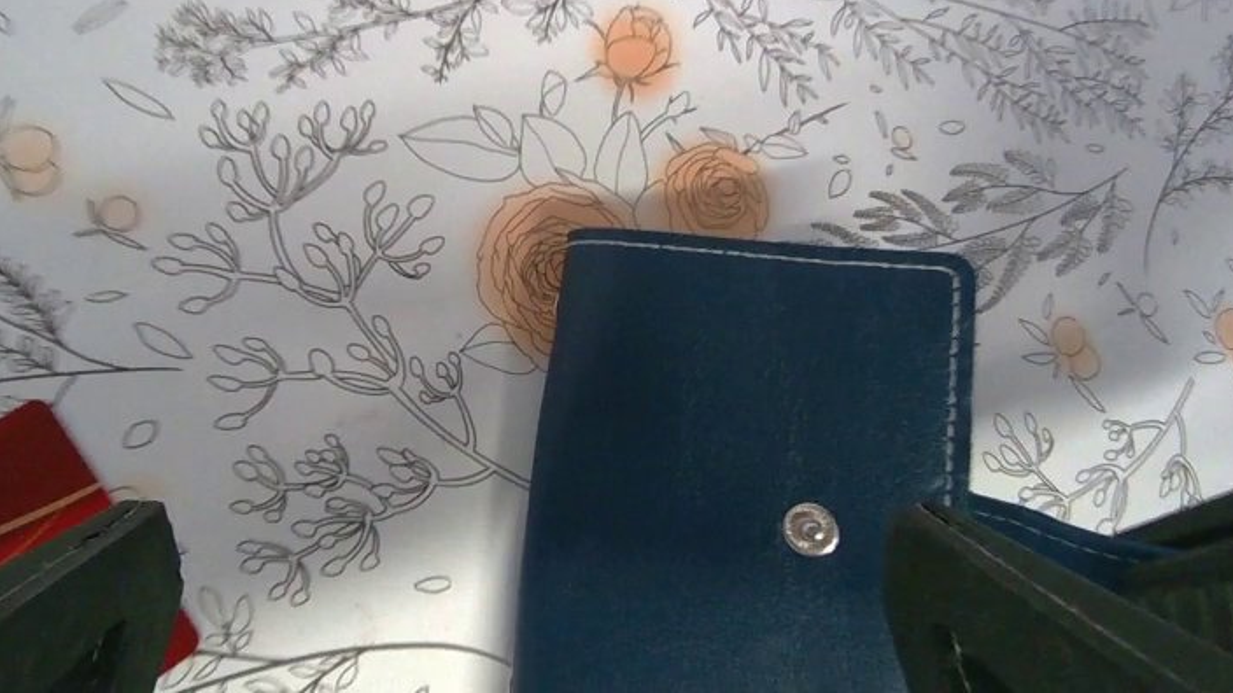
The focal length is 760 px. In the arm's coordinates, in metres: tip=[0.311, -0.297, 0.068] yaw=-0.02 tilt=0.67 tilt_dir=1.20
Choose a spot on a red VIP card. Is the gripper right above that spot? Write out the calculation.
Red VIP card: at (6, 490)
Where the gripper would land: (457, 499)
Error right in the picture ≈ -0.080 m
Error up in the picture ≈ 0.003 m
Picture right, in the arm's axes = (cos(yaw), sin(yaw)) = (cos(-0.02), sin(-0.02)) = (1.000, -0.020)
Picture up, in the arm's axes = (-sin(yaw), cos(yaw)) = (0.020, 1.000)
Move = error right · picture right + error up · picture up = -0.080 · (1.000, -0.020) + 0.003 · (0.020, 1.000) = (-0.080, 0.005) m
Goal = tip + move = (0.311, -0.297) + (-0.080, 0.005) = (0.231, -0.292) m
Distance to move = √((-0.080)² + 0.005²) = 0.080 m
Lined up (within 0.02 m)? 0.080 ≥ 0.02, so no
